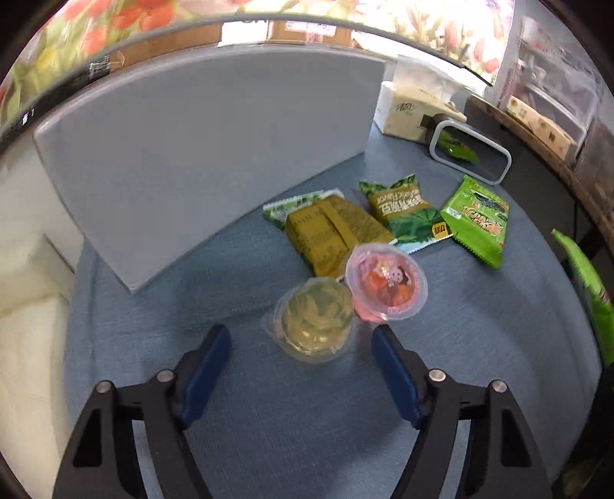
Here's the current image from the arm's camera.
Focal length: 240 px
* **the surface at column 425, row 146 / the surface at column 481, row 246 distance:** 227 mm.
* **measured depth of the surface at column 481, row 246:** 167 mm.
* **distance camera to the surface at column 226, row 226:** 168 mm.
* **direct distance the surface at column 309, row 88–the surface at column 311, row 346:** 168 mm.
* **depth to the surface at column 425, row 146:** 308 mm.
